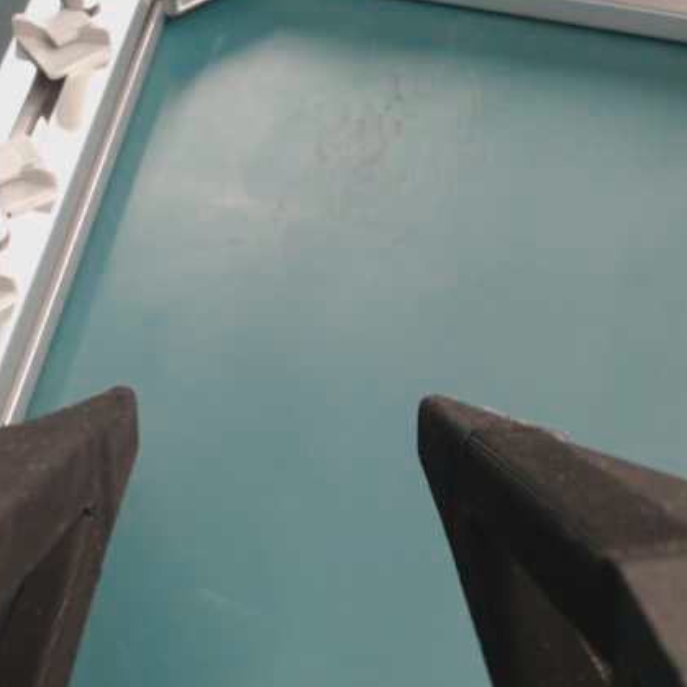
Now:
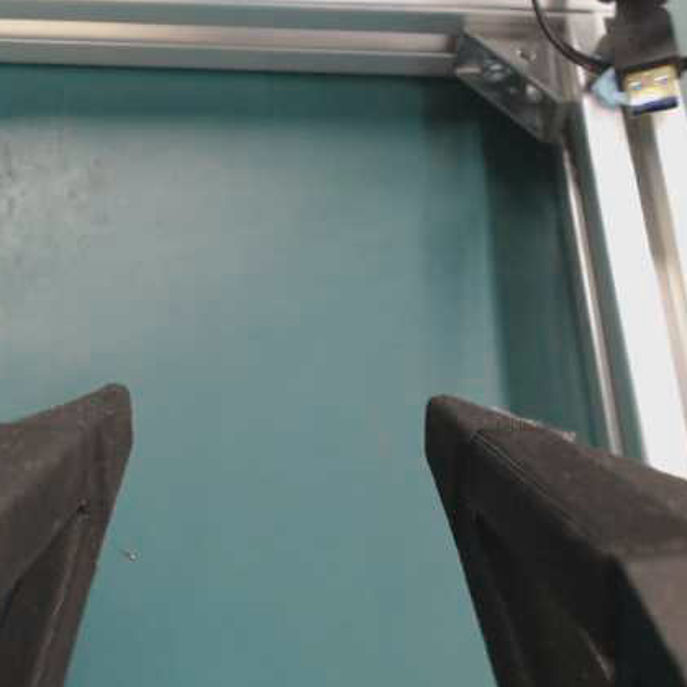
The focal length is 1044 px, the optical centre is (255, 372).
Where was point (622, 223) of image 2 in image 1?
out of view
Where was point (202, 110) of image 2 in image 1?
[585, 68]
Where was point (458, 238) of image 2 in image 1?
out of view
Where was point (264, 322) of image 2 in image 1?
[642, 274]
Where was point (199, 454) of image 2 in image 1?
[573, 387]
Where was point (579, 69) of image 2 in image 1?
out of view
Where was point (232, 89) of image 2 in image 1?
[614, 52]
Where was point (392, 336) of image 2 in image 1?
out of view
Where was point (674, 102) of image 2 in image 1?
out of view
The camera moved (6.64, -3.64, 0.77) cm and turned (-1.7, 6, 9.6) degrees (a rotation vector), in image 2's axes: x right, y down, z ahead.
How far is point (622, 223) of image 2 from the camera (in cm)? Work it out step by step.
Match in image 1: out of view, so can't triangulate
Depth ≈ 27.1 cm
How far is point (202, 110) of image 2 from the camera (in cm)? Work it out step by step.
Match in image 1: (585, 68)
Lens distortion: small
Corrected for the turn = (585, 68) rotated by (1.7, -6, -9.6) degrees = (415, 1)
Shift in x = 415 - 202 = 213 px
Pixels from centre = 415 - 255 = 160 px
Depth = (focal length · move right - pixels from centre · move ahead) / shift = (1044 · 6.64 - 160 · 0.77) / 213 = (6932.16 - 123.2) / 213 = 6808.96 / 213 = 32.0 cm
